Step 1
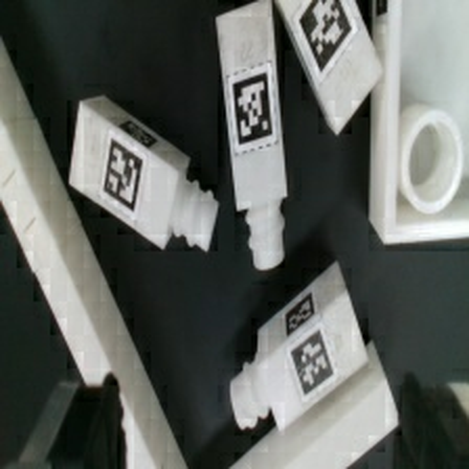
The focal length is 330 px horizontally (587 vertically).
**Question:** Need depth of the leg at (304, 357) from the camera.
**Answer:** 8.2 inches

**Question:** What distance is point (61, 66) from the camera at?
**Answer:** 8.8 inches

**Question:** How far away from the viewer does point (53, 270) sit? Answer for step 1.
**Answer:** 8.5 inches

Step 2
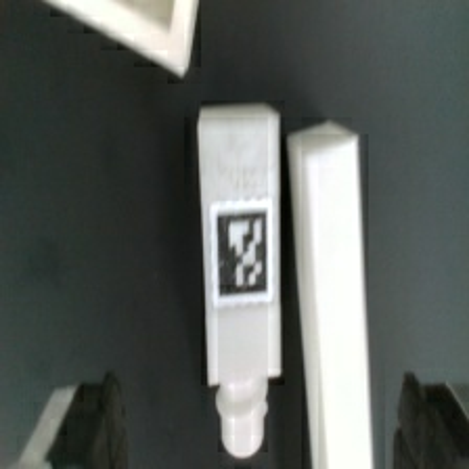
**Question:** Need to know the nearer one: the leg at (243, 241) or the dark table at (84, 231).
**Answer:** the leg

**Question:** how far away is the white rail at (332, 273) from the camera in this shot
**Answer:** 5.3 inches

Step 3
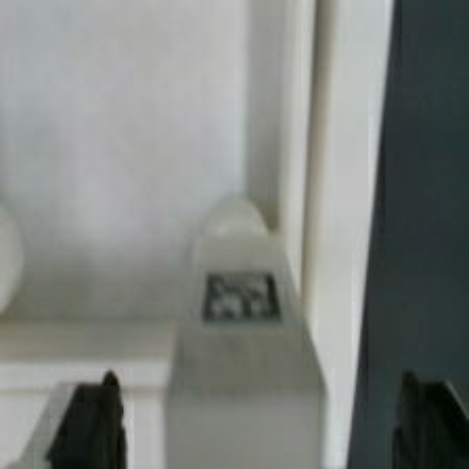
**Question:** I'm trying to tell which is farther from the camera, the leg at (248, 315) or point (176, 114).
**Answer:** point (176, 114)

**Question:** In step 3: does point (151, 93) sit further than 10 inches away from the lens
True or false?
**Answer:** false

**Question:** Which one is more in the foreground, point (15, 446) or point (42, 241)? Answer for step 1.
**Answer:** point (42, 241)

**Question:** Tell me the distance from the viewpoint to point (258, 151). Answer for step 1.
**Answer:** 7.6 inches

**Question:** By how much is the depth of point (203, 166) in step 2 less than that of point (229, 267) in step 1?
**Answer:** 4.4 inches

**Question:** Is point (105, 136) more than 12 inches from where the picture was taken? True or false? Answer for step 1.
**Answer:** false

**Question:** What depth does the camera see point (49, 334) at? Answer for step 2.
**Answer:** 6.4 inches

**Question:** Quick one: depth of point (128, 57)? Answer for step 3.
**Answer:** 5.7 inches

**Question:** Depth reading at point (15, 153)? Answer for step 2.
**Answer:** 5.8 inches

